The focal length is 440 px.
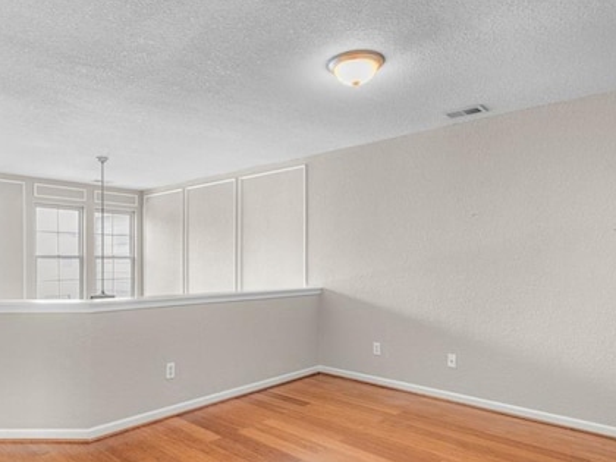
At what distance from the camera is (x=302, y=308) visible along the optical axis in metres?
4.67

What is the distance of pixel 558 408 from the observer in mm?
3516

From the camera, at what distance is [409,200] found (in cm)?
433

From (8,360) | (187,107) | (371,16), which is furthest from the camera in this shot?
(187,107)

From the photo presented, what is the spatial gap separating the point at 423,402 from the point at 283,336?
4.66 feet

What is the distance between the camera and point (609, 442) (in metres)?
3.22

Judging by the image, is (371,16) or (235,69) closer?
(371,16)

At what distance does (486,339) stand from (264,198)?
2.92 m

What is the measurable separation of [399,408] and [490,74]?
103 inches

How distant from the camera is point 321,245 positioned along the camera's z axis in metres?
4.91

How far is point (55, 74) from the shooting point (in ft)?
8.97

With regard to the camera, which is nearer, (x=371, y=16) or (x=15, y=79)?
(x=371, y=16)

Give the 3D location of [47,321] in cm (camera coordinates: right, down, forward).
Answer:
(-178, 62, 278)

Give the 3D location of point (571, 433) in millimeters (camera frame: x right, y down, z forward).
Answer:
(1874, 1466, 3349)

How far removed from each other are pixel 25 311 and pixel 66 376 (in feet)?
1.71

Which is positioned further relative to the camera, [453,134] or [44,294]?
[44,294]

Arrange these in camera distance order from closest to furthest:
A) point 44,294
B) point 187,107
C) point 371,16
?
point 371,16, point 187,107, point 44,294

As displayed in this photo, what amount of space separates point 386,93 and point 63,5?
2.16 m

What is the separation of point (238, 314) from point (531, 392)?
97.1 inches

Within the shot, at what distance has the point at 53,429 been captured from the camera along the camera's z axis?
2.73m

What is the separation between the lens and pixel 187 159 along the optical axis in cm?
509

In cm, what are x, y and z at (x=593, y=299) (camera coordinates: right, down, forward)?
(204, 51, 344)

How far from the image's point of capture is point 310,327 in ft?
15.6
